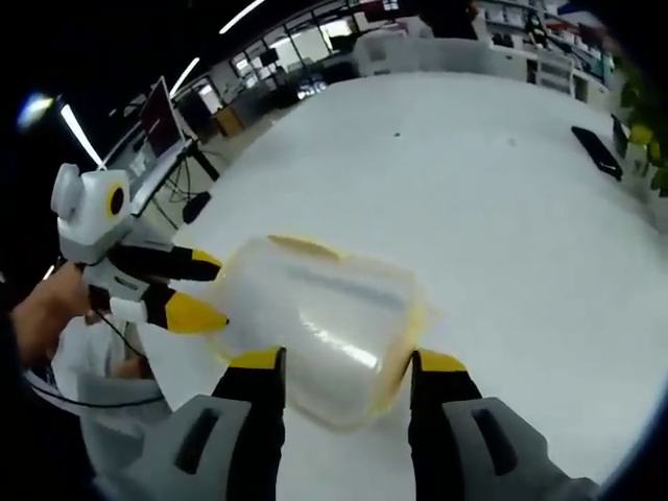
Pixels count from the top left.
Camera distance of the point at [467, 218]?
21.3 centimetres
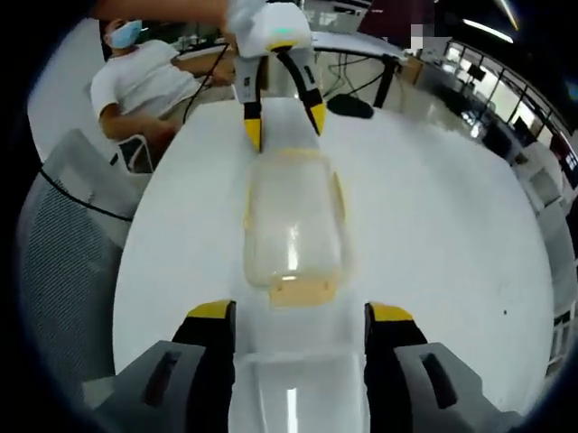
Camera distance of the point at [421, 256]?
19.4 centimetres
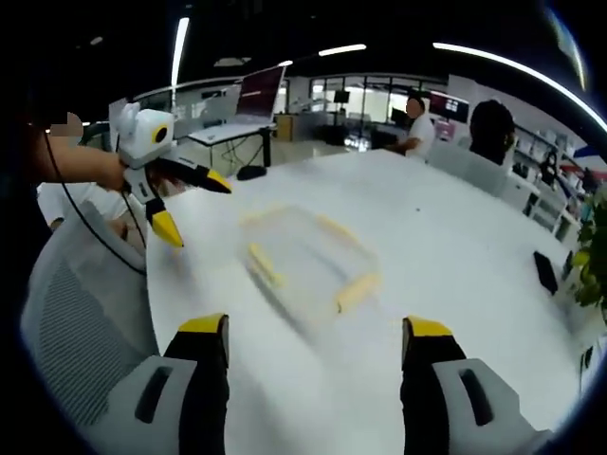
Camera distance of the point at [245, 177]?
58.4 centimetres
